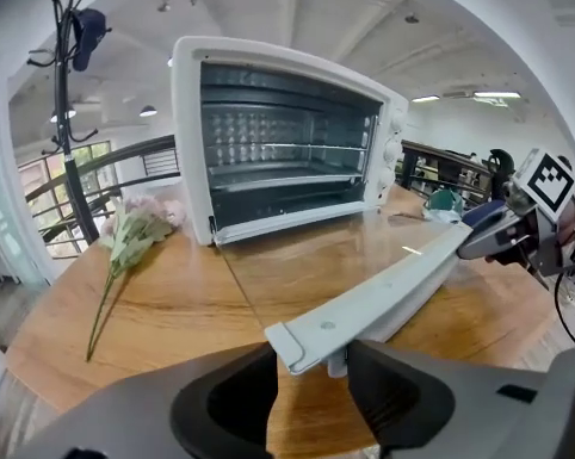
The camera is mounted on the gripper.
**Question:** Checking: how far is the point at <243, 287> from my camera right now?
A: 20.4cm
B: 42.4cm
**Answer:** A

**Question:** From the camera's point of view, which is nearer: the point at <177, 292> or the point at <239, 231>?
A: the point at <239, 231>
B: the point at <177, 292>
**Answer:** B

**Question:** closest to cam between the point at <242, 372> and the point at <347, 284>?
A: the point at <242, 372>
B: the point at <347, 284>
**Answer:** A

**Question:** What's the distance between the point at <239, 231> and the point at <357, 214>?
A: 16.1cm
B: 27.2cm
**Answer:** B

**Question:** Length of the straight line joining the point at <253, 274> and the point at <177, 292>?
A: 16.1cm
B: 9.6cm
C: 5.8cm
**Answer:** B

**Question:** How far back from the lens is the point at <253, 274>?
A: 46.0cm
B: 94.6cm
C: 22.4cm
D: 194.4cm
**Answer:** C

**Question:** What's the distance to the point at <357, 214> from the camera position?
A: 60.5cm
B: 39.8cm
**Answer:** B

